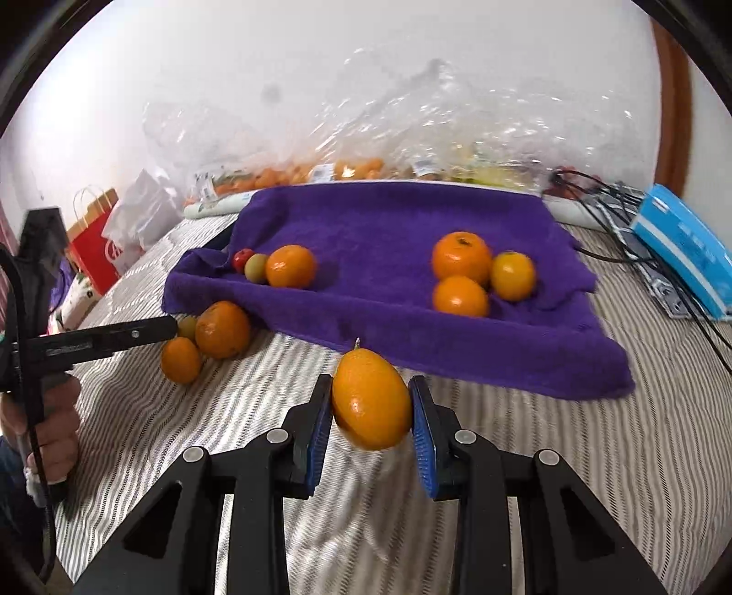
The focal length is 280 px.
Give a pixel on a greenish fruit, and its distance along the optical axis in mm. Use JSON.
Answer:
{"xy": [186, 327], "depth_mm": 179}

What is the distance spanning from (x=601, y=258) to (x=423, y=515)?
0.846 ft

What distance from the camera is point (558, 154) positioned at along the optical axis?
27.5 cm

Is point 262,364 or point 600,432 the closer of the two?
point 600,432

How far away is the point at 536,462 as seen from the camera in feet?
0.198

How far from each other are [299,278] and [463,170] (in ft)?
0.800

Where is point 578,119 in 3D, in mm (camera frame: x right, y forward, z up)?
(299, 252, 281)

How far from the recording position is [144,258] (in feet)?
1.193

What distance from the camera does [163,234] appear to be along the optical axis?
0.505m

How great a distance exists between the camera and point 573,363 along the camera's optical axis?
0.394 feet

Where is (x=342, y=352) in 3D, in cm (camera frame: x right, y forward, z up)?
(-1.9, 17.7, -2.6)

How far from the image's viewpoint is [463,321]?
0.137 metres

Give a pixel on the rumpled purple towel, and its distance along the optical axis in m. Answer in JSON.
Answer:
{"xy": [380, 229], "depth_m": 0.284}

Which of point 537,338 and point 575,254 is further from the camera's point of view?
point 575,254

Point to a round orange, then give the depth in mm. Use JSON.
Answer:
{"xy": [291, 273], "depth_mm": 206}

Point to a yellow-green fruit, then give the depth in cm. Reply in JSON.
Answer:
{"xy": [256, 268], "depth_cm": 22.0}

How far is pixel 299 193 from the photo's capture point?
0.336 m

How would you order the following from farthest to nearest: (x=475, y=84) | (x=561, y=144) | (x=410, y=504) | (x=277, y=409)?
(x=475, y=84) > (x=561, y=144) > (x=277, y=409) > (x=410, y=504)

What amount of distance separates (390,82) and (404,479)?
1.619 ft

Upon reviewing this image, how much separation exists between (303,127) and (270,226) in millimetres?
251

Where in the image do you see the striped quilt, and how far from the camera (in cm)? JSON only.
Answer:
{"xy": [543, 423], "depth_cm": 12.4}

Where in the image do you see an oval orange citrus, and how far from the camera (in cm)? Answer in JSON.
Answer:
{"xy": [371, 405], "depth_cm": 9.5}

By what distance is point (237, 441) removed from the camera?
13.7 centimetres
